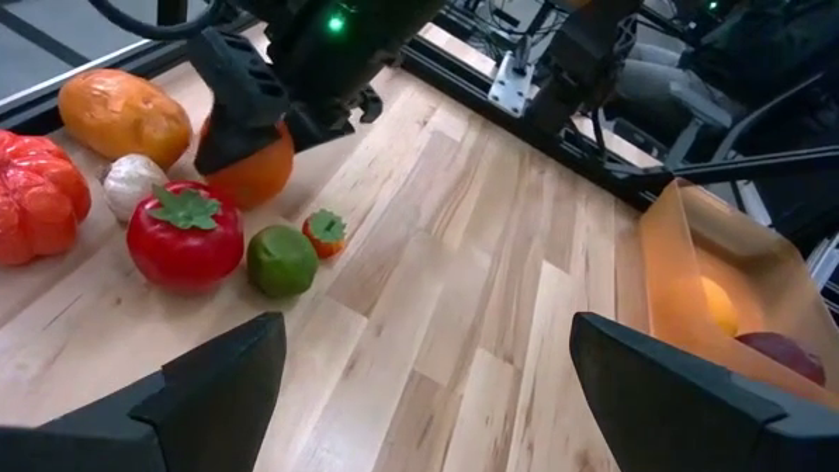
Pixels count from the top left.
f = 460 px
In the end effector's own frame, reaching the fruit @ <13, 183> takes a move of 21.3 cm left, 1.0 cm up and 14.3 cm forward.
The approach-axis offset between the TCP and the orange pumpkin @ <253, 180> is 22.5 cm.
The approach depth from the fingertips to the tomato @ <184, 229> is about 15.2 cm.
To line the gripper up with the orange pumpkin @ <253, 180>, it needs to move 10.9 cm left.
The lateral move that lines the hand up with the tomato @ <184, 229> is 12.9 cm left.
